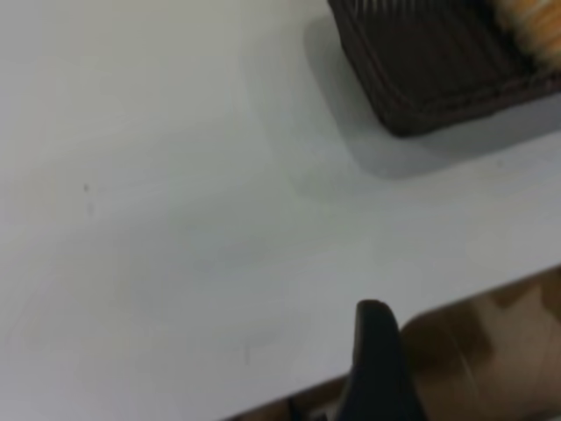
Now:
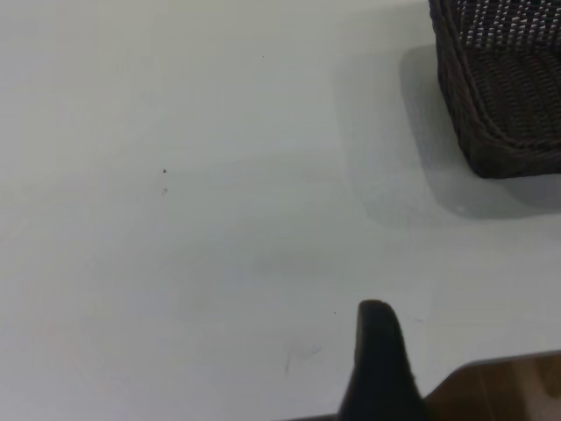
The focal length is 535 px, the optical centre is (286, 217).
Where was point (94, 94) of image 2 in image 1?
out of view
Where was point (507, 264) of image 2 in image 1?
[434, 216]
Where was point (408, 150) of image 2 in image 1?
[326, 124]
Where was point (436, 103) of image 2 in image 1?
[345, 72]
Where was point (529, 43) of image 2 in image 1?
[422, 2]
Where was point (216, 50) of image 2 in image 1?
[117, 52]
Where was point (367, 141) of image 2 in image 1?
[287, 122]
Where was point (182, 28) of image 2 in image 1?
[77, 34]
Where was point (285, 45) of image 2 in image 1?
[187, 35]
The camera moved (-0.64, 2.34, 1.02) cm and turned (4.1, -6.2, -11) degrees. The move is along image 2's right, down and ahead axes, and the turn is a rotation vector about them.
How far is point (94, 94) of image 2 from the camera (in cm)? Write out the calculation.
Same point in image 1: out of view, so can't triangulate
Depth ≈ 54.6 cm
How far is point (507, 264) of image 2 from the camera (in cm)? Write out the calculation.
Same point in image 1: (434, 216)
Lens distortion: small
Corrected for the turn = (434, 216) rotated by (-4.1, 6.2, 11) degrees = (493, 290)
Disparity in y = 290 - 264 = 26 px
Pixels from centre = 290 - 217 = 73 px
Depth = (focal length · move down - pixels from centre · move ahead) / disparity = (535 · 2.34 - 73 · 1.02) / 26 = (1251.9 - 74.46) / 26 = 1177.44 / 26 = 45.3 cm
